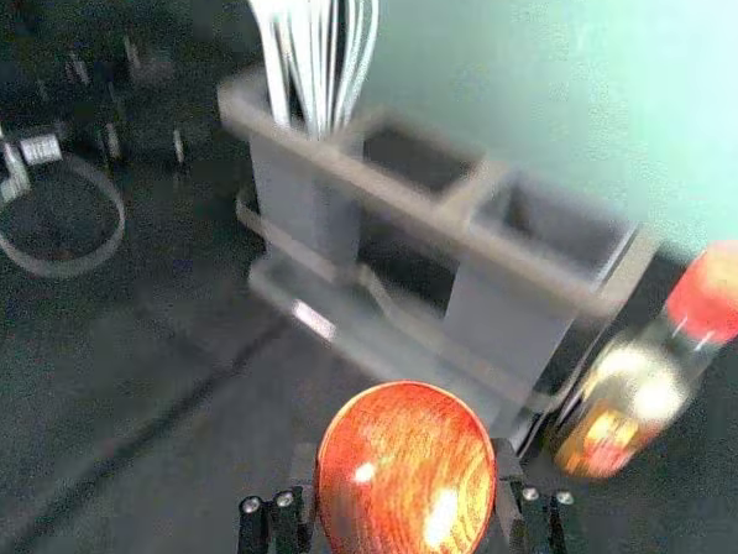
Is the camera closer to point (417, 26) than to point (676, 497)? Write 1 for yes and 0 for no.
0
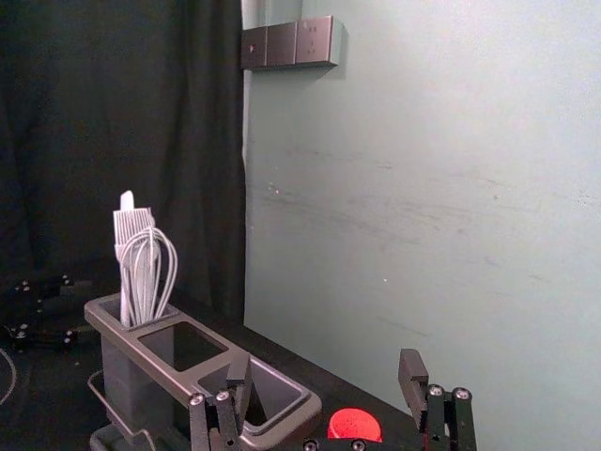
Is the camera closer to point (300, 308) than to point (460, 69)? Write 1 for yes and 0 for no.
0
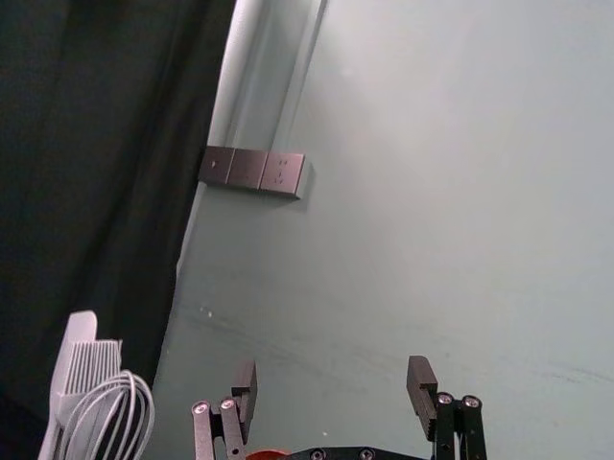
Is the camera closer to point (18, 136) than to point (110, 264)? Write 1 for yes and 0 for no.
1
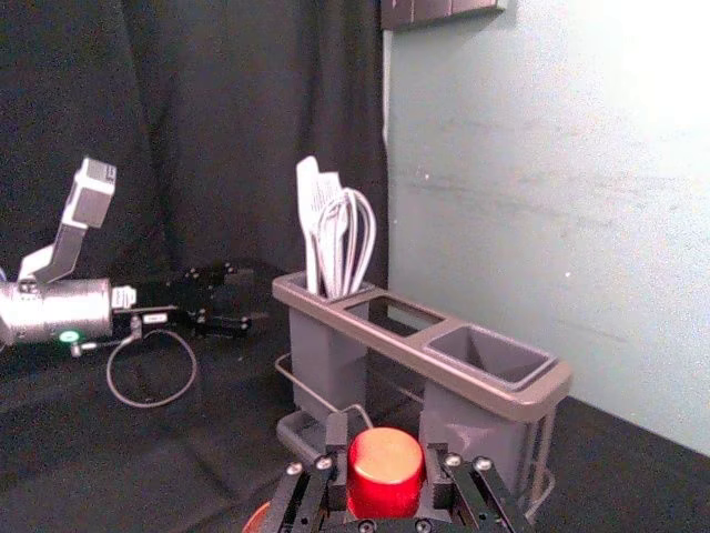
Is the camera closer to point (75, 405) than to point (30, 34)? Write 1 for yes and 0 for no.
1
